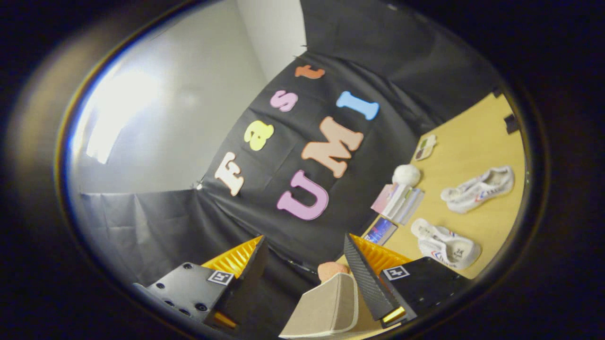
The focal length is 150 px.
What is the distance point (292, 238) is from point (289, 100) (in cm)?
120.5

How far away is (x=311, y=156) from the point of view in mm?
1027

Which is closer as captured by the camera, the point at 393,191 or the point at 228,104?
the point at 393,191

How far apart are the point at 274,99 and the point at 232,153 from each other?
634 mm

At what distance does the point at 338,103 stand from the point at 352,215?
0.91m

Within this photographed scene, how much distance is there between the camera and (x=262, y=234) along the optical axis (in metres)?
1.06

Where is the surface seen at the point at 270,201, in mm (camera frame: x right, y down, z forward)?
(-255, 211, 1085)

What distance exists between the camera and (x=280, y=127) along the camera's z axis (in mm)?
1097

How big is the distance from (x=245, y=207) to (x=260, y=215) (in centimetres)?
14.8

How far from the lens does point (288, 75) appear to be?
1123 mm

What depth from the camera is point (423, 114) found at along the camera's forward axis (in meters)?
0.79

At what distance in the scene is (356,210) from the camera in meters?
0.94

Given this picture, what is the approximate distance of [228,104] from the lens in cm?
153.7

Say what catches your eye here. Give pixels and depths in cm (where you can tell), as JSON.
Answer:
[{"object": "black clip", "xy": [511, 124]}, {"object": "small card", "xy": [426, 148], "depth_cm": 68.6}, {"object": "white ball", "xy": [407, 174], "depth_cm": 59.3}]

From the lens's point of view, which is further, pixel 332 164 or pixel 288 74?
pixel 288 74

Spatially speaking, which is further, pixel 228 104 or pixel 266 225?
pixel 228 104

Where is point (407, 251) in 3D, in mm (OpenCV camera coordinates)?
(343, 293, 378)

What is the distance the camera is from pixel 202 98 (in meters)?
1.32
